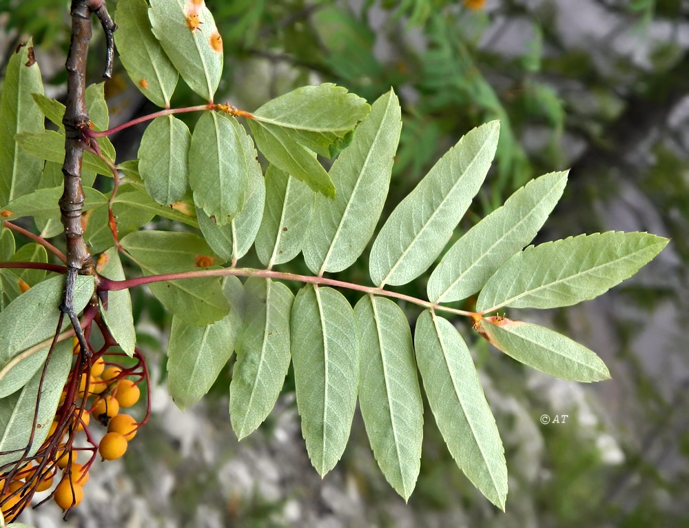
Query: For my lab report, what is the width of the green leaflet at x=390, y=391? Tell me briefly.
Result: About 16 millimeters, judging by the image.
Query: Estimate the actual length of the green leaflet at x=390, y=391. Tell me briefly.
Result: close to 57 millimeters
